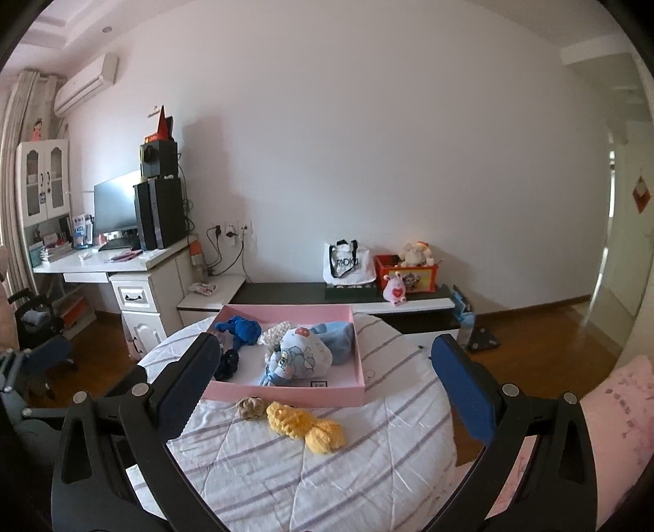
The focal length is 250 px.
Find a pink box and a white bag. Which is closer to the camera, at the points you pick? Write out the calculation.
Pink box: at (341, 388), depth ≈ 32.9 cm
White bag: at (348, 264), depth ≈ 144.5 cm
Comparison: 32.9 < 144.5
Closer to the camera: pink box
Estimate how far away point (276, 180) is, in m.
1.437
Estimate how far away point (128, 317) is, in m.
1.100
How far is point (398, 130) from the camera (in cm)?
134.2
